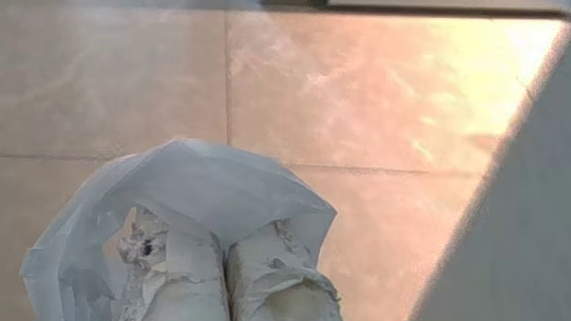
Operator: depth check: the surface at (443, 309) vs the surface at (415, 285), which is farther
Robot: The surface at (415, 285).
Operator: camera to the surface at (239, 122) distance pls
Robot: 47.9 inches.
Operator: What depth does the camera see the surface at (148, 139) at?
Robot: 44.2 inches.
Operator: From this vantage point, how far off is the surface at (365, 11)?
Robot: 62.7 inches.
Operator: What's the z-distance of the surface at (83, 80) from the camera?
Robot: 49.4 inches.
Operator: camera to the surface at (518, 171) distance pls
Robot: 11.0 inches.
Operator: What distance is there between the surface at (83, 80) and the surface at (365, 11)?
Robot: 28.3 inches.
